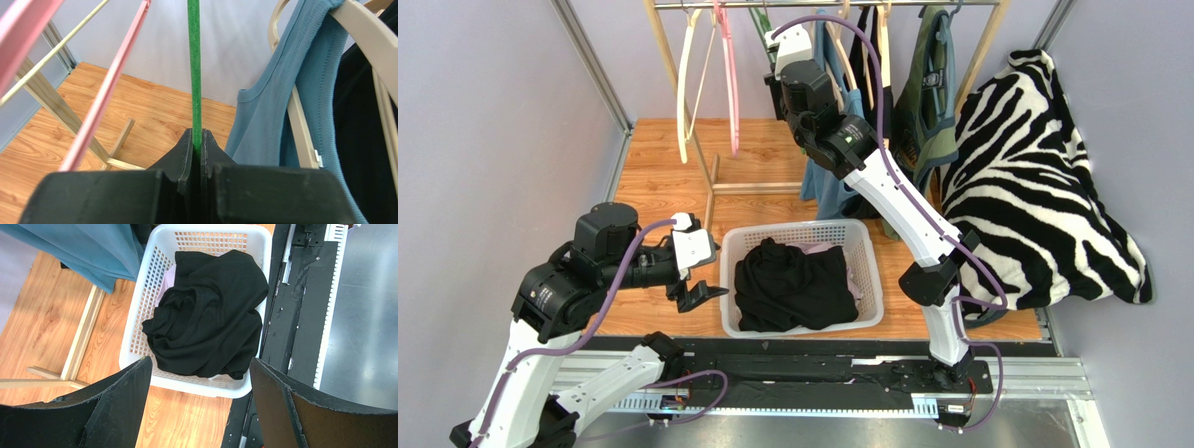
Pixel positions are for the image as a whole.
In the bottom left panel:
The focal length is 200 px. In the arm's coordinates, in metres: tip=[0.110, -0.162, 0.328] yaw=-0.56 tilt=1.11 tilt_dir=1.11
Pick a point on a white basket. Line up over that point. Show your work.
White basket: pixel (145, 294)
Where the gripper would land: (227, 377)
Error right in the image ≈ -0.173 m
Error up in the image ≈ 0.177 m
Image right, in the arm's axes = (cos(yaw), sin(yaw)) = (cos(-0.56), sin(-0.56)) = (0.847, -0.531)
Image up, in the arm's axes = (-sin(yaw), cos(yaw)) = (0.531, 0.847)
Move = error right * image right + error up * image up = -0.173 * (0.847, -0.531) + 0.177 * (0.531, 0.847) = (-0.053, 0.242) m
Target = tip + move = (0.110, -0.162) + (-0.053, 0.242) = (0.057, 0.080) m
Length of the move = sqrt((-0.053)^2 + 0.242^2) = 0.248 m
Lined up before moving (within 0.02 m)? 0.248 >= 0.02, so no
